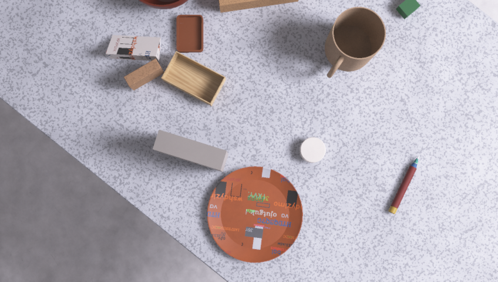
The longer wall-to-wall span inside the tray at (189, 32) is 6 cm.
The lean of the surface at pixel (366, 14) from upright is 0 degrees.
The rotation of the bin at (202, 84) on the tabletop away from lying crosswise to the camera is 28 degrees.
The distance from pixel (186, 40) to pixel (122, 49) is 12 cm.
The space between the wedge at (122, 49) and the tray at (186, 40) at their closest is 3 cm.
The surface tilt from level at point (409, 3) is 0 degrees.
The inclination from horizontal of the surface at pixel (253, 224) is 0 degrees.
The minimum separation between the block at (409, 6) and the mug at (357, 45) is 7 cm.
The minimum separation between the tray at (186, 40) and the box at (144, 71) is 4 cm.
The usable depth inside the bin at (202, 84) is 3 cm.
